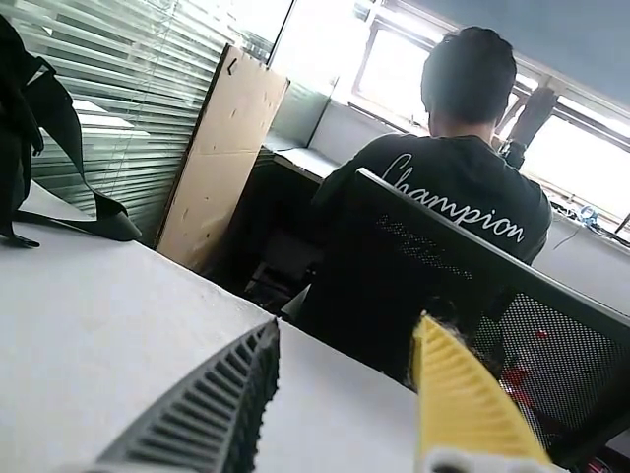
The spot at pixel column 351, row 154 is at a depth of 230.3 centimetres.
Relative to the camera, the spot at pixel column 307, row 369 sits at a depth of 46.0 centimetres.
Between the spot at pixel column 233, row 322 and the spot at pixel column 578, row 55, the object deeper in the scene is the spot at pixel column 578, row 55.
